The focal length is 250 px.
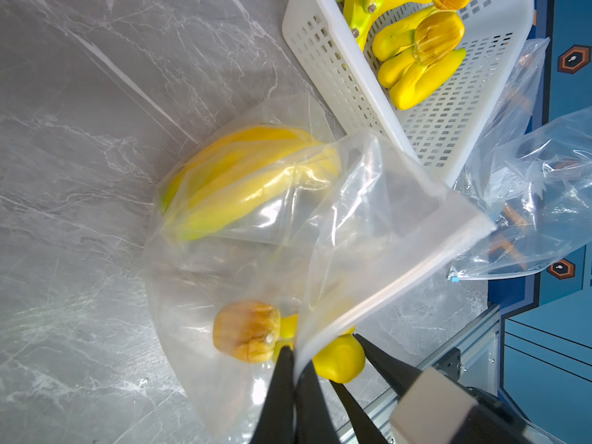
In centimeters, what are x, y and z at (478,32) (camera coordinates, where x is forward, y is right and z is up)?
(38.1, 28.3, 27.7)

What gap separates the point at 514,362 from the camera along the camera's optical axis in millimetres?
655

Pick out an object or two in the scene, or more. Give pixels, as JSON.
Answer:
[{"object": "bag", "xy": [372, 230]}]

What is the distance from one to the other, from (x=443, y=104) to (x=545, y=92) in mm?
371

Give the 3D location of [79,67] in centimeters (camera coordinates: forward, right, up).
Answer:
(18.7, -16.5, 11.1)

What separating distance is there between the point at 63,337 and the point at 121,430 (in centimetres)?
9.9

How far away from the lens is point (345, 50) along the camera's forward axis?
0.611 ft

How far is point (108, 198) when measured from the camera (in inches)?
8.08

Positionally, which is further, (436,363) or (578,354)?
(578,354)

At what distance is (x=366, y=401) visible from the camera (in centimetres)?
40.7

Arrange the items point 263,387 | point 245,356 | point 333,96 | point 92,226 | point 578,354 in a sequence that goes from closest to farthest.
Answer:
1. point 245,356
2. point 92,226
3. point 333,96
4. point 263,387
5. point 578,354

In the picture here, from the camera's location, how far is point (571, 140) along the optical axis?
0.328m

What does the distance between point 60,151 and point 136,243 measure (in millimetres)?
84

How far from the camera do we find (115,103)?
0.201 m

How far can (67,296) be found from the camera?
19.8 cm

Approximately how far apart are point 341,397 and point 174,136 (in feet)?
0.800

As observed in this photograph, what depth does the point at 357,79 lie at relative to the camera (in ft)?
0.648
